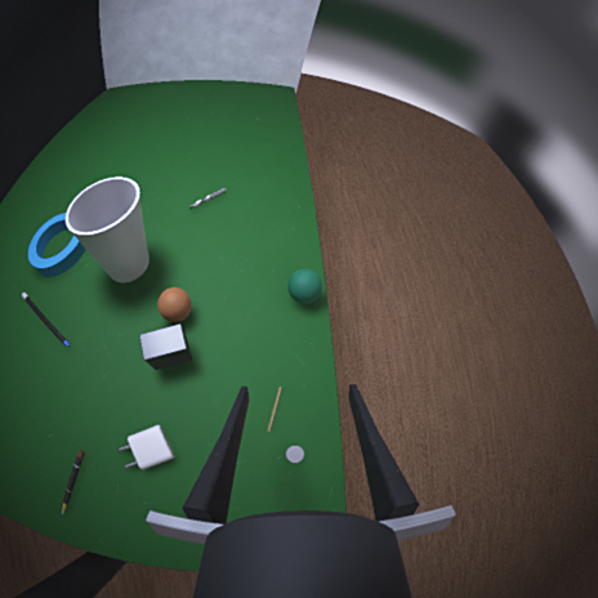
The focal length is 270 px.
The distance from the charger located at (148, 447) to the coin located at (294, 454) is 0.153 metres.
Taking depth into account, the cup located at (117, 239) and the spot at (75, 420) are 0.212 metres apart.
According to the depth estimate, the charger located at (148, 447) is 0.215 metres from the camera.
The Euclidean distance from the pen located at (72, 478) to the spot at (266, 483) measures 0.221 metres.
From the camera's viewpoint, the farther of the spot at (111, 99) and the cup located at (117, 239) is the spot at (111, 99).
